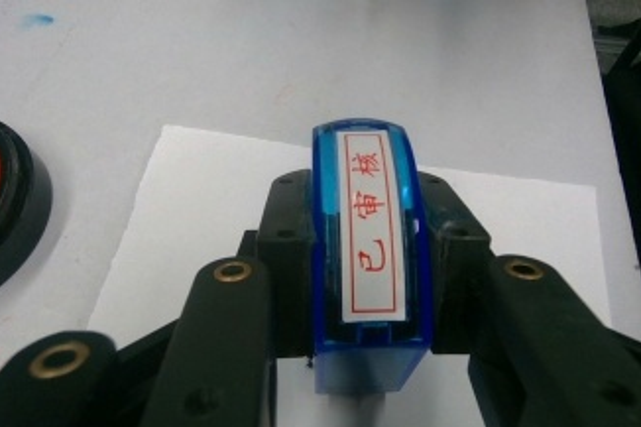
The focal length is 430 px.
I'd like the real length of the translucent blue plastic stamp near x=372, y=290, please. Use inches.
~2.6 in

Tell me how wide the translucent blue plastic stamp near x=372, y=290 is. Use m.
~0.023 m

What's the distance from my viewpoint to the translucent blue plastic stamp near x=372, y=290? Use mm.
~84 mm

